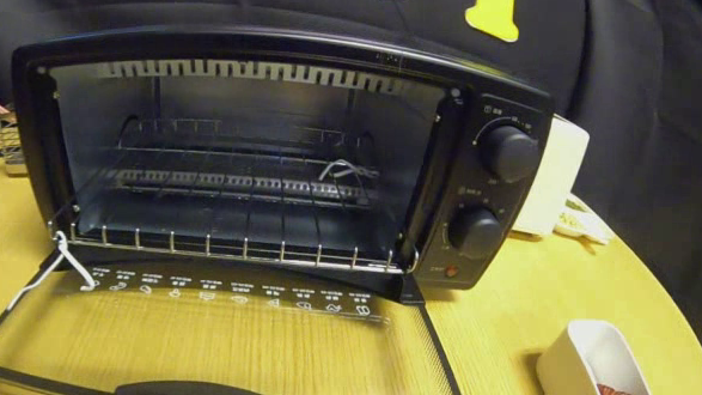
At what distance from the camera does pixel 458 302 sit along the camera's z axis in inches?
12.14

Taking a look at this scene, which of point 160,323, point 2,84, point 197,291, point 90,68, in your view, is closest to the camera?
point 90,68

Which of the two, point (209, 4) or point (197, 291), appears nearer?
point (197, 291)

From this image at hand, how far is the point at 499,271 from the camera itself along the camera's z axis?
1.199 ft

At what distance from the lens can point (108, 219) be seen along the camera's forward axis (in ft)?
0.897

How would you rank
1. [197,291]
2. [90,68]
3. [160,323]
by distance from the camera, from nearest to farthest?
1. [90,68]
2. [160,323]
3. [197,291]

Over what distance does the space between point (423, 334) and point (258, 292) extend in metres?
0.126

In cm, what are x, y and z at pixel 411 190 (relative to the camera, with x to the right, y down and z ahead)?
(4.4, -0.6, 27.7)

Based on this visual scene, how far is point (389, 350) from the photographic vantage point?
0.799ft

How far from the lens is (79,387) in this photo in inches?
5.75

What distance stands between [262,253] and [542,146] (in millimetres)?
216

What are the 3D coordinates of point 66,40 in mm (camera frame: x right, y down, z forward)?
(-151, -118, 169)

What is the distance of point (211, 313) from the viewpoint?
0.239 metres

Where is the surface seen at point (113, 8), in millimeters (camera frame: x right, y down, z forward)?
(-407, -456, 585)

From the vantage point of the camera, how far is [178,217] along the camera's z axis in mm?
297

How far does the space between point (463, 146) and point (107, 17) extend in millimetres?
727

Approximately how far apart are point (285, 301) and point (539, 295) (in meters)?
0.251

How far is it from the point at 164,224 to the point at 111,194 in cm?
6.7

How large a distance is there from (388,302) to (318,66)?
7.58 inches

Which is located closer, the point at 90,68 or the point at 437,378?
the point at 90,68

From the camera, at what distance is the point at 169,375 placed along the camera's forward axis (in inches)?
7.32

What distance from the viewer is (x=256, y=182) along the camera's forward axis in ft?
1.147
